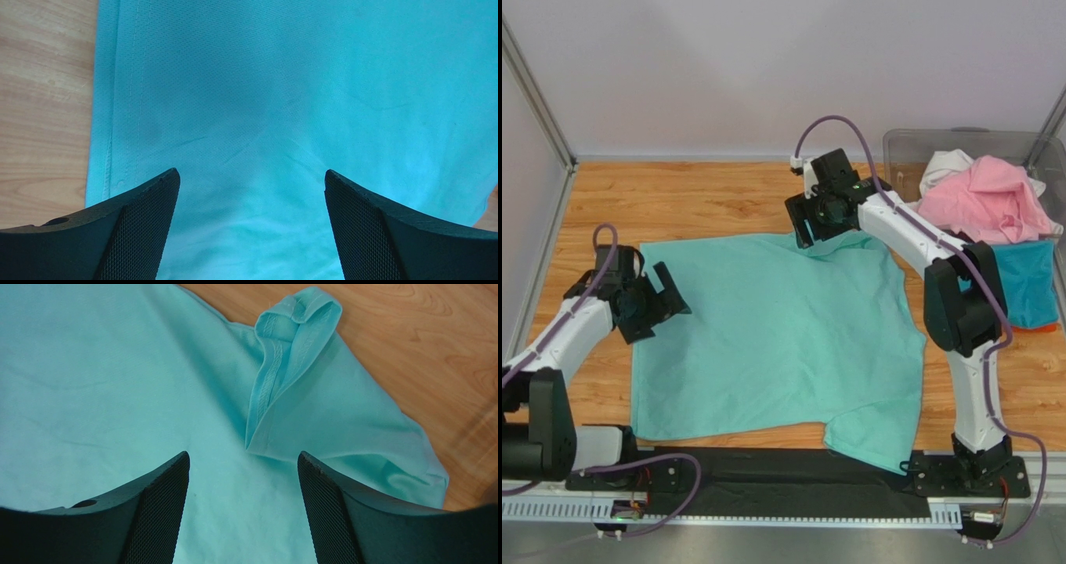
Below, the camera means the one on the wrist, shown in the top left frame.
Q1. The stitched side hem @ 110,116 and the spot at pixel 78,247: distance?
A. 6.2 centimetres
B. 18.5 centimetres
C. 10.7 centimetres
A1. C.

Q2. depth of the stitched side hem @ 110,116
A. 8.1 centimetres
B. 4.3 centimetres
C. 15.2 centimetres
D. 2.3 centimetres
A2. C.

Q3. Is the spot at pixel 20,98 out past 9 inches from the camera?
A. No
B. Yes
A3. A.

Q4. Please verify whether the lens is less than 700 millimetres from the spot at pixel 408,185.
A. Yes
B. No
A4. A.

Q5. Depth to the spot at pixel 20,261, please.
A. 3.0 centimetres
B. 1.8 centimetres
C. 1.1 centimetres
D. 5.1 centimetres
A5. D.

